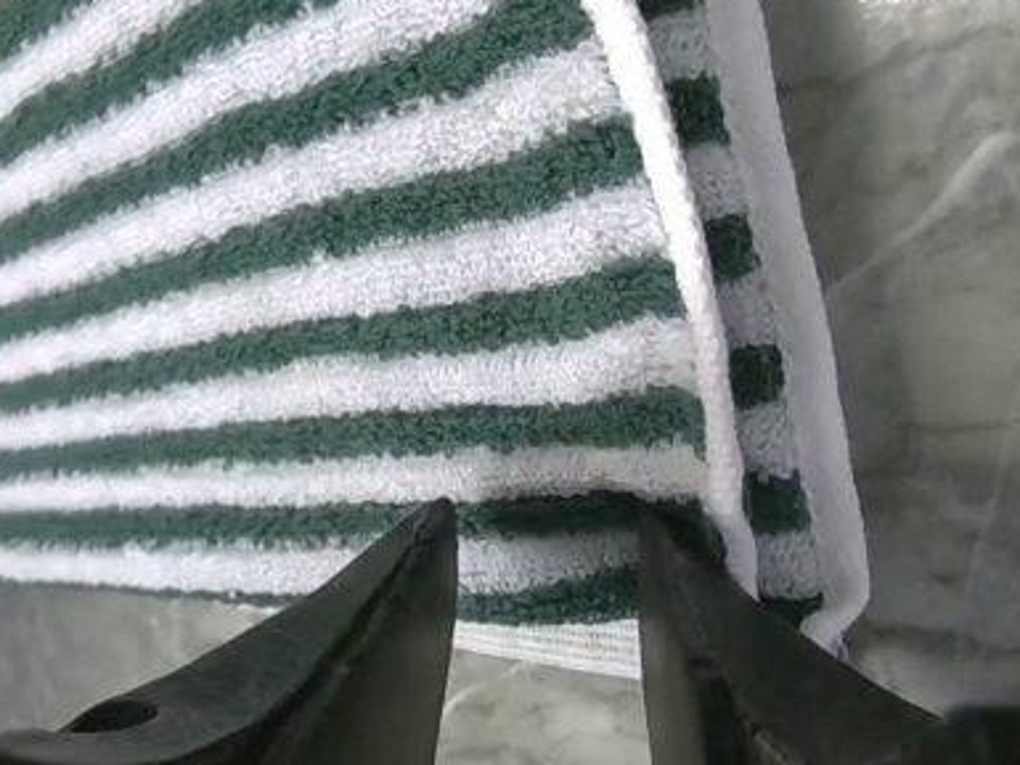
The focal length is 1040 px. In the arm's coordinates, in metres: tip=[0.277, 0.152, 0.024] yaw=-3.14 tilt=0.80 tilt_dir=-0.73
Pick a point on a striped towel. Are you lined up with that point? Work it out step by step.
Striped towel: at (247, 165)
Going straight down, the gripper lands at: (568, 514)
Gap right in the picture: about -0.063 m
Gap up in the picture: about 0.046 m
Picture right, in the arm's axes = (cos(yaw), sin(yaw)) = (cos(-3.14), sin(-3.14)) = (-1.000, -0.002)
Picture up, in the arm's axes = (-sin(yaw), cos(yaw)) = (0.002, -1.000)
Move = gap right * picture right + gap up * picture up = -0.063 * (-1.000, -0.002) + 0.046 * (0.002, -1.000) = (0.063, -0.046) m
New position = tip + move = (0.277, 0.152) + (0.063, -0.046) = (0.340, 0.106) m
Distance to move = sqrt(0.063^2 + (-0.046)^2) = 0.078 m
Lined up (within 0.02 m)? 0.078 >= 0.02, so no
